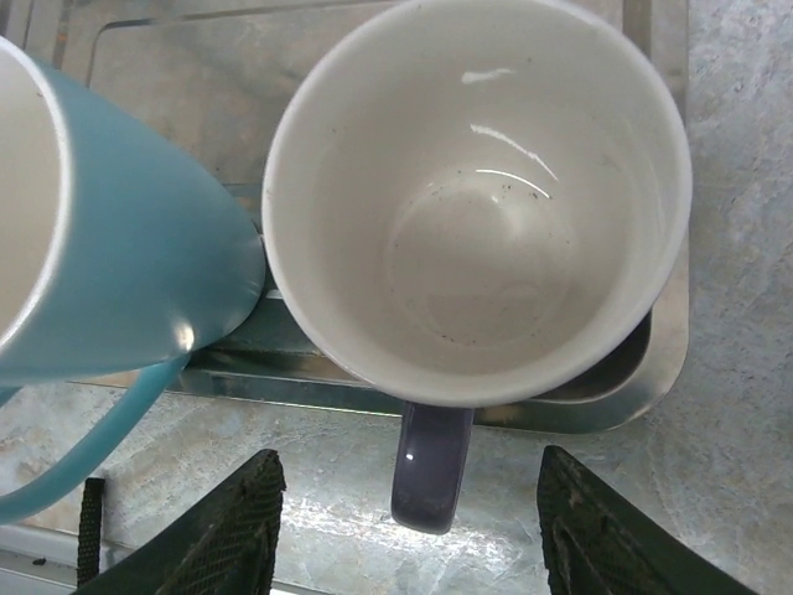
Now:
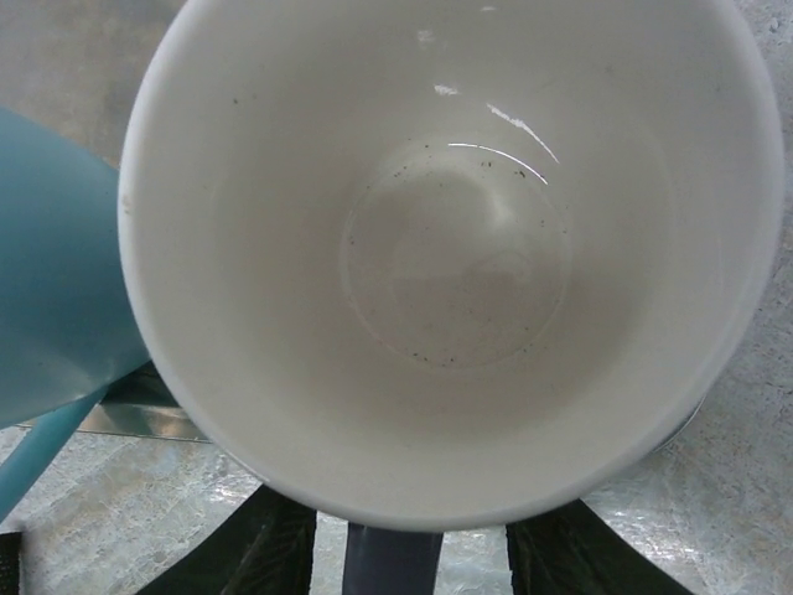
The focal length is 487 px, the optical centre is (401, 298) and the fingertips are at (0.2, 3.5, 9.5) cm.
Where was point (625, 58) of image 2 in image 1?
[605, 105]
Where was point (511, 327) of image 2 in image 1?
[522, 317]
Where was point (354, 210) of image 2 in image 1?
[400, 220]
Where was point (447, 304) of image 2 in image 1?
[472, 297]
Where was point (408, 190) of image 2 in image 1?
[443, 205]
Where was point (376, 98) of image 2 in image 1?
[427, 130]
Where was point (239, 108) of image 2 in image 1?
[336, 136]
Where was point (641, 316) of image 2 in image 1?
[614, 284]
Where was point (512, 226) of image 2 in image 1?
[526, 236]
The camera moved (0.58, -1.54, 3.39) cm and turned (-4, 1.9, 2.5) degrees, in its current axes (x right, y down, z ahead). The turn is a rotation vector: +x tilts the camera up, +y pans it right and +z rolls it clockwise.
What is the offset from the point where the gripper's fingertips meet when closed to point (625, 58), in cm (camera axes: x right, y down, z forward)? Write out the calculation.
Match in image 1: (605, 105)
Lens distortion: small
Corrected for the turn = (605, 105) rotated by (4, -1.9, -2.5) degrees = (583, 59)
Parallax in x = 583 - 625 = -42 px
Pixels from centre = 583 - 401 = 182 px
Depth = (focal length · move right - pixels from centre · move ahead) / parallax = (487 · 0.58 - 182 · 3.39) / (-42) = (282.46 - 616.98) / (-42) = -334.52 / (-42) = 8.0 cm
Right of the camera = (x - centre x) · depth / focal length = (625 - 401) · 8.0 / 487 = 3.7 cm
Down from the camera = (y - centre y) · depth / focal length = (58 - 298) · 8.0 / 487 = -3.9 cm
Offset = (right, down, depth) - fingertips = (3.7, -3.9, 8.0) - (0.2, 3.5, 9.5) = (3.5, -7.4, -1.5) cm
Would the fingertips close on that exact spot? no
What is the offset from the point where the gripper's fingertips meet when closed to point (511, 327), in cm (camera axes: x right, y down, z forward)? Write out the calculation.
Match in image 1: (522, 317)
Lens distortion: small
Corrected for the turn = (522, 317) rotated by (4, -1.9, -2.5) degrees = (505, 278)
Parallax in y = 278 - 327 = -49 px
Pixels from centre = 278 - 298 = -20 px
Depth = (focal length · move down - pixels from centre · move ahead) / parallax = (487 · (-1.54) - (-20) · 3.39) / (-49) = (-749.98 - (-67.8)) / (-49) = -682.18 / (-49) = 13.9 cm
Right of the camera = (x - centre x) · depth / focal length = (511 - 401) · 13.9 / 487 = 3.1 cm
Down from the camera = (y - centre y) · depth / focal length = (327 - 298) · 13.9 / 487 = 0.8 cm
Offset = (right, down, depth) - fingertips = (3.1, 0.8, 13.9) - (0.2, 3.5, 9.5) = (2.9, -2.7, 4.4) cm
Would the fingertips close on that exact spot? no
